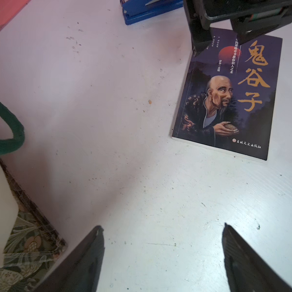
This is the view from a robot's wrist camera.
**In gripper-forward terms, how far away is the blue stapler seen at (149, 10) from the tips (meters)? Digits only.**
0.34

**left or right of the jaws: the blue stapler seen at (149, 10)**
left

